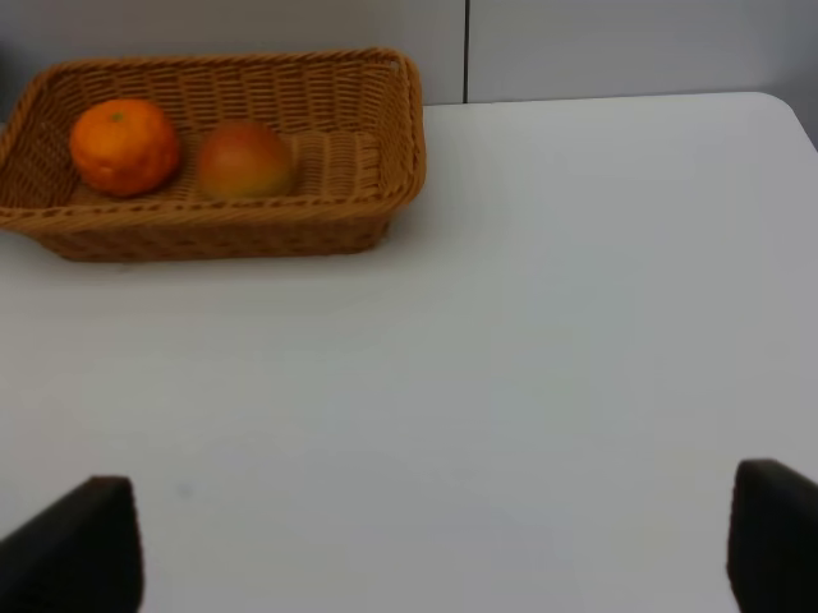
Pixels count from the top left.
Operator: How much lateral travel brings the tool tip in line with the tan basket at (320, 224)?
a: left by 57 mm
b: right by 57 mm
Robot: a: left by 57 mm
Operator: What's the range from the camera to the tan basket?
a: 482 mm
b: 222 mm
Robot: a: 482 mm
